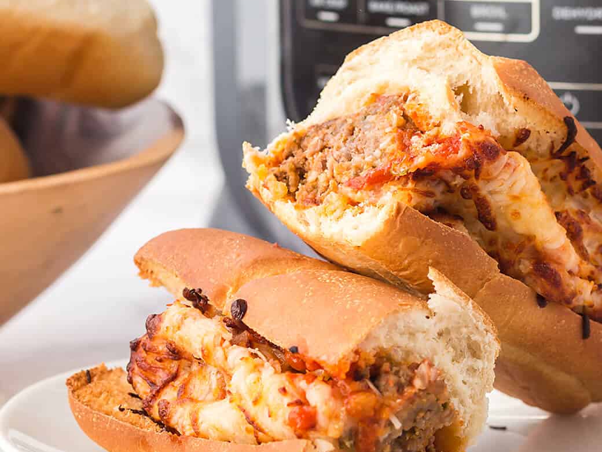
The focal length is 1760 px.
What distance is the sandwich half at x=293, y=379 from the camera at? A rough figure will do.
42 cm.
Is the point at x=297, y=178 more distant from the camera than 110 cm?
No.
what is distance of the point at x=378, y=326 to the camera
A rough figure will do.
41 cm.
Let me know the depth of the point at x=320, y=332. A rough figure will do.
41 cm.
